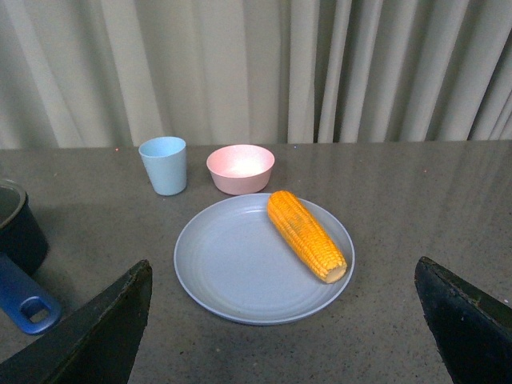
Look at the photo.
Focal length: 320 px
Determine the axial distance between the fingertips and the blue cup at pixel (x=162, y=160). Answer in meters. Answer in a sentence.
In the gripper's forward direction, the gap from the tips to the blue cup at pixel (x=162, y=160) measures 0.388m.

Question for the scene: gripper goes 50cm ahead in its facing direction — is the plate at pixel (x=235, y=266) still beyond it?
no

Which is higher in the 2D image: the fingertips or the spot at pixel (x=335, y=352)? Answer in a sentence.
In the 2D image, the fingertips appear higher than the spot at pixel (x=335, y=352).

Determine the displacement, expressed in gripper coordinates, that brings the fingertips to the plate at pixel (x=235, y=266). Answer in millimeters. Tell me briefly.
You'd move 35mm to the left, 212mm down and 232mm forward.

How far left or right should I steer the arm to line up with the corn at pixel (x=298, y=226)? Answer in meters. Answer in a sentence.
To line the gripper up with the corn at pixel (x=298, y=226), it needs to move 0.045m to the right.

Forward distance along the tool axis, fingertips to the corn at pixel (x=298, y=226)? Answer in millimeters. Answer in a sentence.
Looking down the gripper's axis, the fingertips are behind the corn at pixel (x=298, y=226) by 259mm.

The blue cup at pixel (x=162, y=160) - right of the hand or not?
no

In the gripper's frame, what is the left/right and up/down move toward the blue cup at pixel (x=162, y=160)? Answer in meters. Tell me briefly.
Go 0.157m to the left and 0.134m down.

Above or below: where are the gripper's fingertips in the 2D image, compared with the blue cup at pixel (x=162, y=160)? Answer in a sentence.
The gripper's fingertips appear below the blue cup at pixel (x=162, y=160) in the 2D image.

